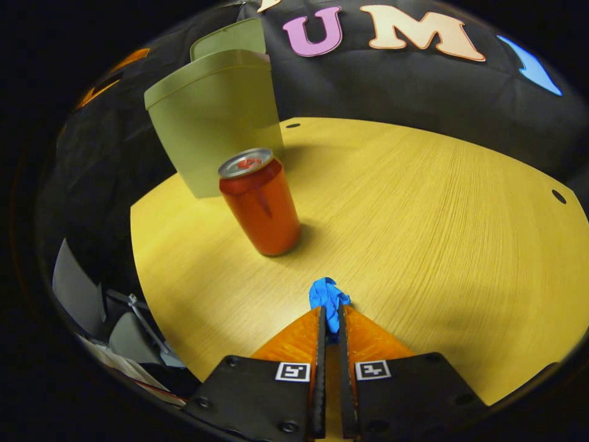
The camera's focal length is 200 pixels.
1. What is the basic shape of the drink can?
A cylinder
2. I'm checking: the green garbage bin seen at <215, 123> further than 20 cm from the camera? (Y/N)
Y.
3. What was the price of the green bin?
Can't tell from the photo
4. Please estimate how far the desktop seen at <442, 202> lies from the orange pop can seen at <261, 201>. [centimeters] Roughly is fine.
24 cm.
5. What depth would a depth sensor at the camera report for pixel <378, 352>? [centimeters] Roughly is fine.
7 cm.
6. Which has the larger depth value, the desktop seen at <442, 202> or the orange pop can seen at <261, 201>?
The desktop.
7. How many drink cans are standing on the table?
There is one drink can on the table.
